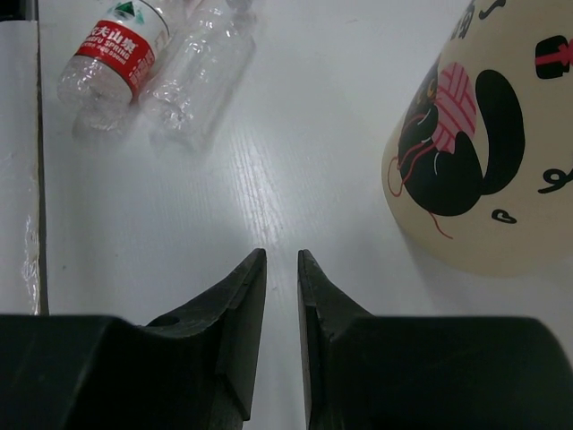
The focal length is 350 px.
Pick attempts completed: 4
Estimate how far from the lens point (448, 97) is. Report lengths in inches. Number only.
9.5
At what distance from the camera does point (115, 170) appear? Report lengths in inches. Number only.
13.8
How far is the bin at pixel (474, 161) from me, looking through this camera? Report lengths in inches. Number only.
9.2
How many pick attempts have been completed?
4 attempts
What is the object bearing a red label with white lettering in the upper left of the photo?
A water bottle
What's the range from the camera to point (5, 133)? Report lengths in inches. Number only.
14.0
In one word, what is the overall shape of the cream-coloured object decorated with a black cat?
Cylindrical
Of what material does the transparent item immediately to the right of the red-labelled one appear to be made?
It appears to be made of clear plastic.
